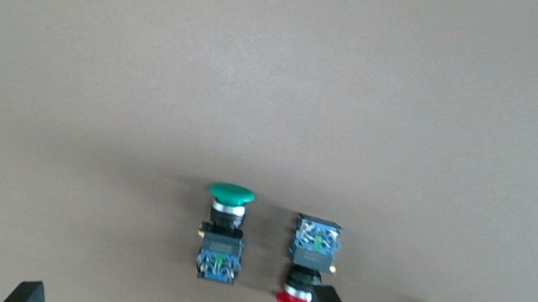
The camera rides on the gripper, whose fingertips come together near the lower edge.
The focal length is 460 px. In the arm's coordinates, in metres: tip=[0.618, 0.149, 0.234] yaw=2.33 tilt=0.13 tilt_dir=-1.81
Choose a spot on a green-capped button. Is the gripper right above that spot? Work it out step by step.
Green-capped button: at (228, 194)
Spot straight below the gripper: (215, 202)
Error right in the image ≈ 0.011 m
Error up in the image ≈ 0.007 m
Image right, in the arm's axes = (cos(yaw), sin(yaw)) = (cos(2.33), sin(2.33)) = (-0.688, 0.725)
Image up, in the arm's axes = (-sin(yaw), cos(yaw)) = (-0.725, -0.688)
Move = error right · image right + error up · image up = 0.011 · (-0.688, 0.725) + 0.007 · (-0.725, -0.688) = (-0.013, 0.003) m
Goal = tip + move = (0.618, 0.149) + (-0.013, 0.003) = (0.605, 0.152) m
Distance to move = √((-0.013)² + 0.003²) = 0.013 m
Lined up (within 0.02 m)? 0.013 < 0.02, so yes
